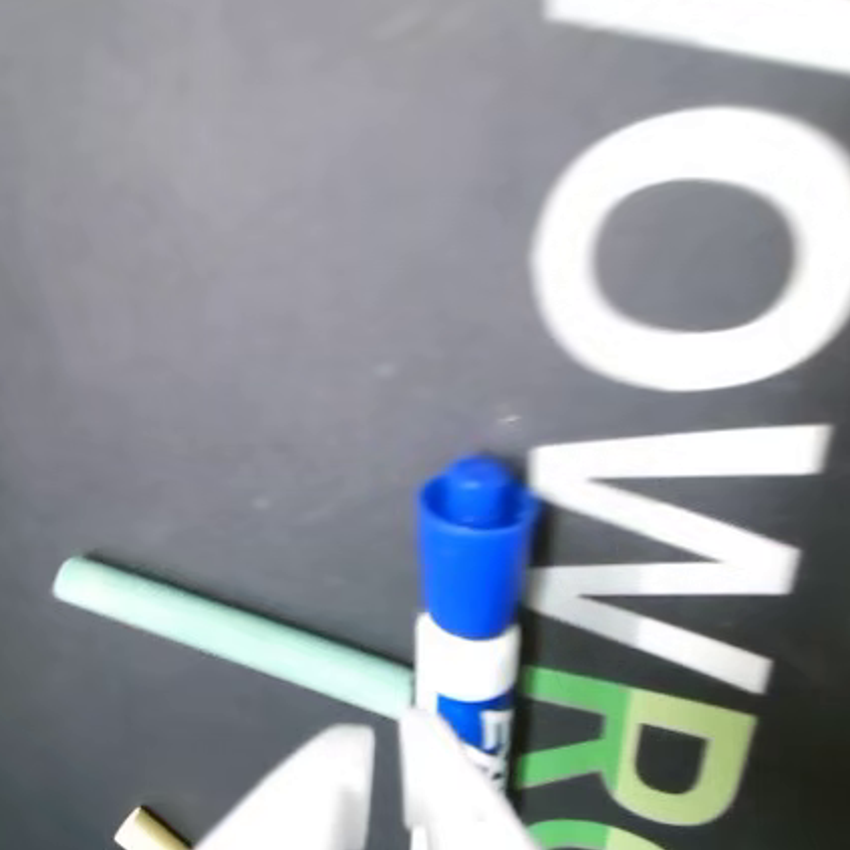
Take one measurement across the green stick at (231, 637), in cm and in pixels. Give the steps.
Actual size ≈ 1.1 cm
Opposite edges: (224, 659), (242, 610)
Size in pixels = √((242 − 224)² + (659 − 610)²) = 52 px
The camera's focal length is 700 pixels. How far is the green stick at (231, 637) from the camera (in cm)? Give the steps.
Distance = focal length × actual size ÷ size in pixels = 700 × 1.1 ÷ 52 = 14.8 cm
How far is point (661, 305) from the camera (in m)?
0.099
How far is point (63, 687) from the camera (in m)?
0.184
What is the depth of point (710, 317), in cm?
9.8
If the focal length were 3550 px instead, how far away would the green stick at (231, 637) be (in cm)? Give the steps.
Distance = focal length × actual size ÷ size in pixels = 3550 × 1.1 ÷ 52 = 75.1 cm
